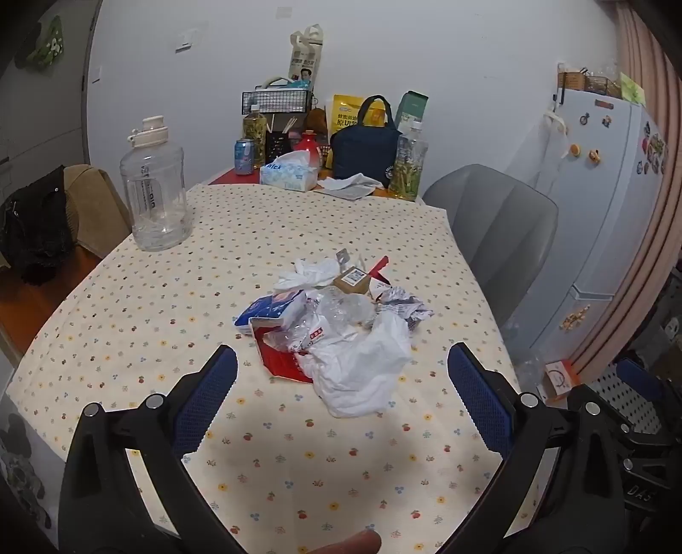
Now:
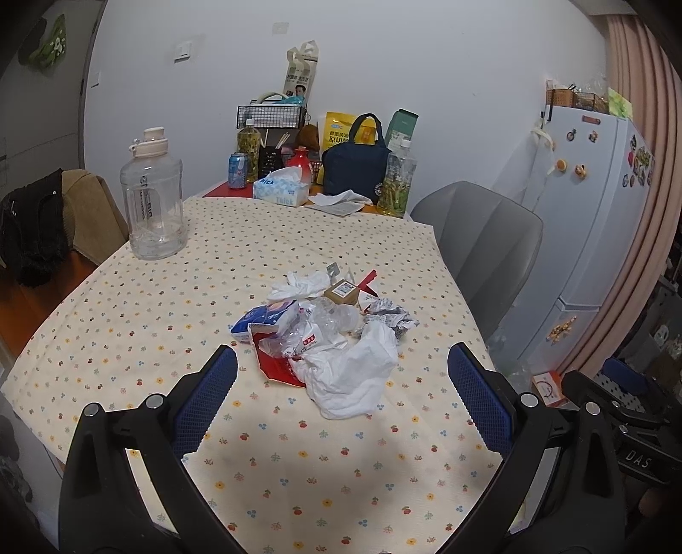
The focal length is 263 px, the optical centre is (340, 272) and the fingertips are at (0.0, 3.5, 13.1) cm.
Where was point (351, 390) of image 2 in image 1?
[361, 387]
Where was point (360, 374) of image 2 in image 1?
[371, 370]
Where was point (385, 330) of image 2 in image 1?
[398, 322]
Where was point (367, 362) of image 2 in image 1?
[378, 357]
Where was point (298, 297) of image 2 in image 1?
[305, 286]
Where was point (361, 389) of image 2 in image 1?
[371, 386]
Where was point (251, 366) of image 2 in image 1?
[256, 360]
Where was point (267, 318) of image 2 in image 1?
[271, 311]
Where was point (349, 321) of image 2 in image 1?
[360, 311]
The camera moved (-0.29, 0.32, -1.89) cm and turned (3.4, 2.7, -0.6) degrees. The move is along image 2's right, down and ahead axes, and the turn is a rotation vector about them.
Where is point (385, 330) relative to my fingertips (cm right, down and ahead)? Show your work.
Same point in image 1: (398, 322)
Lens distortion: small
Without the rotation = (398, 322) rotated by (-3.4, -2.7, 0.6) degrees = (385, 338)
Disparity in y = 338 - 330 = 8 px, too small to triangulate
Depth ~ 25.9 cm
Right of the camera = (x - centre x) * depth / focal length = (385 - 340) * 25.9 / 263 = 4.4 cm
Down from the camera = (y - centre y) * depth / focal length = (330 - 272) * 25.9 / 263 = 5.7 cm
From the fingertips = (right, down, depth) - fingertips = (4.4, 5.7, 25.9) - (0.0, 3.5, 13.1) = (4.4, 2.2, 12.8) cm
Would closing now pinch that exact spot? no
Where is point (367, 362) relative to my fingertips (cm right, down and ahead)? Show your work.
Same point in image 1: (378, 357)
Lens distortion: small
Without the rotation = (378, 357) rotated by (-3.4, -2.7, 0.6) degrees = (365, 374)
Disparity in y = 374 - 362 = 12 px
Pixels from centre = 374 - 272 = 102 px
Depth = (focal length * move down - pixels from centre * move ahead) / disparity = (263 * 0.32 - 102 * (-1.89)) / 12 = (84.16 - (-192.78)) / 12 = 276.94 / 12 = 23.1 cm
Right of the camera ~ 2.4 cm
Down from the camera ~ 8.3 cm
From the fingertips = (right, down, depth) - fingertips = (2.4, 8.3, 23.1) - (0.0, 3.5, 13.1) = (2.4, 4.8, 10.0) cm
Would closing now pinch that exact spot? no
